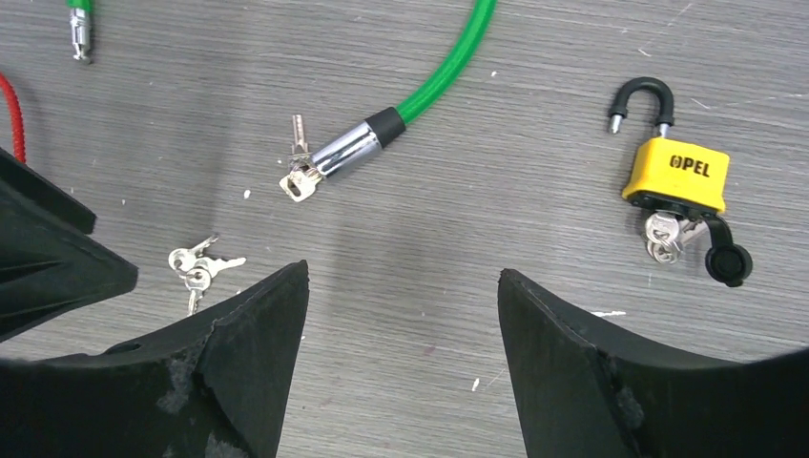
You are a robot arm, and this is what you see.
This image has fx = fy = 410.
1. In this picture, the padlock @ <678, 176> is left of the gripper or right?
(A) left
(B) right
B
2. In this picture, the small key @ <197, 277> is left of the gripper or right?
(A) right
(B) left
B
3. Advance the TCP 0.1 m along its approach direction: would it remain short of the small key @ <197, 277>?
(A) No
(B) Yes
A
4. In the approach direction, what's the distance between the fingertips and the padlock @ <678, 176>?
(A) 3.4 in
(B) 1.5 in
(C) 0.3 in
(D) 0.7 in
A
